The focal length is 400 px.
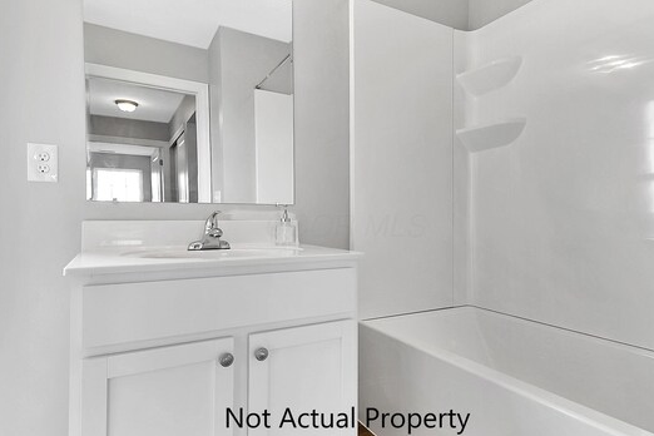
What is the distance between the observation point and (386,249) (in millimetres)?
2007

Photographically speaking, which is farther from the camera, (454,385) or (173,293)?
(454,385)

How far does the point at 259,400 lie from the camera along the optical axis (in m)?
1.17

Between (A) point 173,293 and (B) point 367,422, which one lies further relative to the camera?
(B) point 367,422

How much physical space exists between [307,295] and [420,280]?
102cm

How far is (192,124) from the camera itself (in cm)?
163

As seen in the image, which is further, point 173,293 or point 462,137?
point 462,137

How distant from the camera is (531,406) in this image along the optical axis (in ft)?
3.49

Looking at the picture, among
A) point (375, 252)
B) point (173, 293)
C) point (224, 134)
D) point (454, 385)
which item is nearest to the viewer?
point (173, 293)

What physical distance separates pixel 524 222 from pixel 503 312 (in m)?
0.49

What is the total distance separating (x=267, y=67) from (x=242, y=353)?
121 cm

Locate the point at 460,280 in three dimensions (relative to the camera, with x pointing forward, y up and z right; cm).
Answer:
(224, -35, 76)

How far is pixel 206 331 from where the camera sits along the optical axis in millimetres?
1103

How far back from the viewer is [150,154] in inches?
61.7

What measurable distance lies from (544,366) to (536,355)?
59mm

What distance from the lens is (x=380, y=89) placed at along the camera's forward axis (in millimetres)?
1980

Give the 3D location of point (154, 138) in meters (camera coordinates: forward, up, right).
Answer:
(1.58, 0.30, -0.65)

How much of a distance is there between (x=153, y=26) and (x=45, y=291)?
1025 mm

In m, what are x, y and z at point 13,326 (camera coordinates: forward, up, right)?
(1.36, -0.35, -1.02)

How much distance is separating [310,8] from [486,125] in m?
1.01

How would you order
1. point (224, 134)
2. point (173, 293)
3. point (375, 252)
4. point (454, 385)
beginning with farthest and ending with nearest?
point (375, 252)
point (224, 134)
point (454, 385)
point (173, 293)

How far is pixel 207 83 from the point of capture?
5.40 ft

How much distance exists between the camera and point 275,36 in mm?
1782
